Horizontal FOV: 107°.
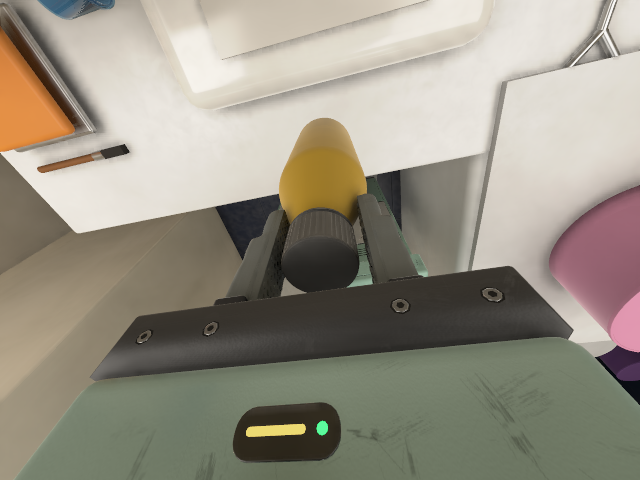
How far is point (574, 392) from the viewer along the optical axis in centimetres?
3.7

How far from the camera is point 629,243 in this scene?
0.582 m

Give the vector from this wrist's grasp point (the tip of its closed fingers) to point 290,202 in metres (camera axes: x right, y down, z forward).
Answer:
(-0.019, -0.007, -0.012)

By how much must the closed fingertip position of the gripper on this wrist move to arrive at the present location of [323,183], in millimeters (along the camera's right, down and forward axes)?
(0, -16, -18)

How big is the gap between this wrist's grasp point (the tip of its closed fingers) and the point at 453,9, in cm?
50.6

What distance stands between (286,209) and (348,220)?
0.047m

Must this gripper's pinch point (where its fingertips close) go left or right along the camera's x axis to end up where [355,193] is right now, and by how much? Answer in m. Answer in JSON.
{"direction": "right", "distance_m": 0.019}

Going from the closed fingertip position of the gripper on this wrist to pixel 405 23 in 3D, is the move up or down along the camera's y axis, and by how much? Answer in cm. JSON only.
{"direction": "up", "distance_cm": 36.3}

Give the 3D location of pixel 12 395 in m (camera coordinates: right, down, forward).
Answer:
(-0.786, 0.397, 0.610)

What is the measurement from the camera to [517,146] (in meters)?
0.595

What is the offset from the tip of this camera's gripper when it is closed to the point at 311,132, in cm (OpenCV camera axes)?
(-0.9, -7.7, 5.2)

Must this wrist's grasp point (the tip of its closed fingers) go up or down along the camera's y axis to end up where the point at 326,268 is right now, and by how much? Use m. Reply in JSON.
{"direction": "down", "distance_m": 0.028}

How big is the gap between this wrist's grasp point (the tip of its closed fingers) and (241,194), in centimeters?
61.2

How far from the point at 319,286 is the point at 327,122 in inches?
7.39

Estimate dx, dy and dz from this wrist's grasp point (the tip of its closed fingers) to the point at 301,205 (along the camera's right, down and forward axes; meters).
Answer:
(-0.012, -0.003, -0.023)

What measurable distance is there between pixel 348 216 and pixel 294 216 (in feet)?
0.097

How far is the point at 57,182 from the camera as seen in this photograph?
0.695 m

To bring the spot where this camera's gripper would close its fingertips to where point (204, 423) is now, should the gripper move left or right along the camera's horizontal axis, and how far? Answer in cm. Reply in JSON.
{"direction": "left", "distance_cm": 2.4}

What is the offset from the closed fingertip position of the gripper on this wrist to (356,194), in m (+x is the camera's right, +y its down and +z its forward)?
(0.020, -0.012, -0.007)

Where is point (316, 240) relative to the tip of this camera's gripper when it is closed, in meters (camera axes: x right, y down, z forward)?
(-0.003, 0.015, -0.055)
